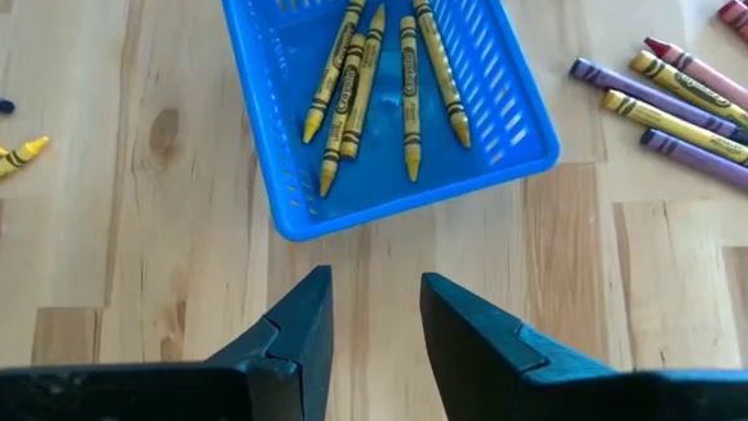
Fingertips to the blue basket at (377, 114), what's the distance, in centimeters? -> Approximately 13.7 centimeters
